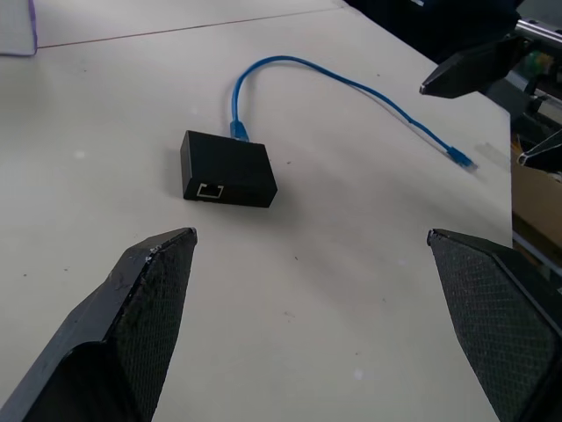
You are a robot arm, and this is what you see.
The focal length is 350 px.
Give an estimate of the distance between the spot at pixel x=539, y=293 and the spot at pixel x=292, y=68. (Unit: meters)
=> 0.360 meters
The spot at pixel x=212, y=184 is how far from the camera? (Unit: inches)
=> 7.9 inches
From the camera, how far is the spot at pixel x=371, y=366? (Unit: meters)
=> 0.177 meters
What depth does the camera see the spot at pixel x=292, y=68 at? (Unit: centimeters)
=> 37.8 centimeters
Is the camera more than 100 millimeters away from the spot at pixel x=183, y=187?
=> Yes
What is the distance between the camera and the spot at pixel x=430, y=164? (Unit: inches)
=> 14.2 inches
